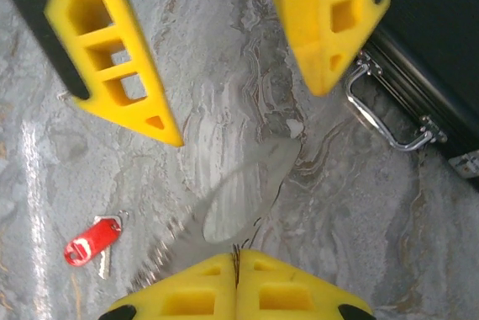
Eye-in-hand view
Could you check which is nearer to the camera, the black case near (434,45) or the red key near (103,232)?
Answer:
red key
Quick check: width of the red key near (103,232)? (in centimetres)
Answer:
2.1
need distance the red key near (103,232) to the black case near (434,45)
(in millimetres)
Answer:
359
